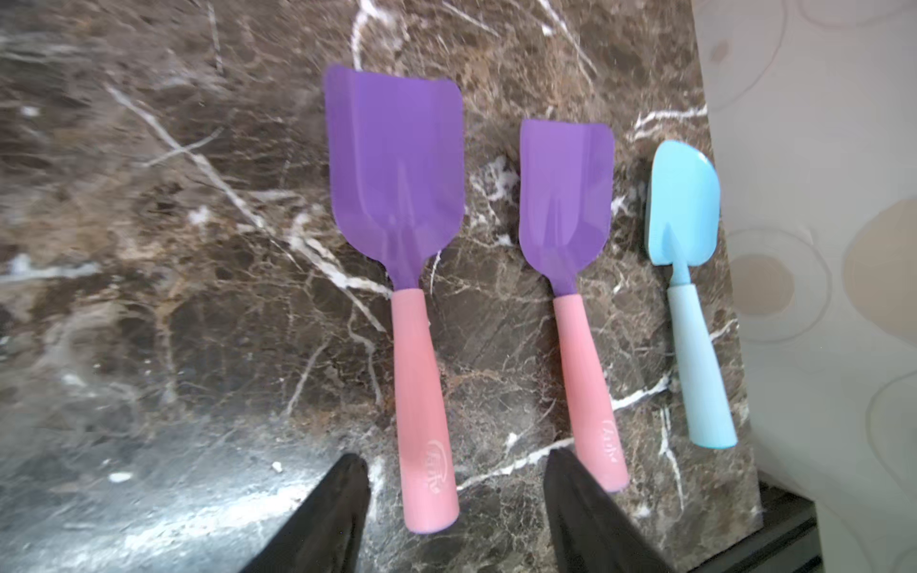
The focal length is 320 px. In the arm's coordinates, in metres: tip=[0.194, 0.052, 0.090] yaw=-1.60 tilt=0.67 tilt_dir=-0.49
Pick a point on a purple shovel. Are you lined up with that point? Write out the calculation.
Purple shovel: pixel (565, 152)
Going straight down, the gripper lands at: (418, 417)
Gap right in the image ≈ 0.085 m
Gap up in the image ≈ 0.136 m
Image right, in the arm's axes = (cos(yaw), sin(yaw)) = (cos(-1.60), sin(-1.60)) = (-0.029, -1.000)
Image up, in the arm's axes = (-sin(yaw), cos(yaw)) = (1.000, -0.029)
Move = gap right * image right + gap up * image up = 0.085 * (-0.029, -1.000) + 0.136 * (1.000, -0.029) = (0.134, -0.089) m
New position = tip + move = (0.194, 0.052) + (0.134, -0.089) = (0.328, -0.037) m
Distance to move = sqrt(0.134^2 + (-0.089)^2) = 0.161 m
Lined up (within 0.02 m)? 0.161 >= 0.02, so no
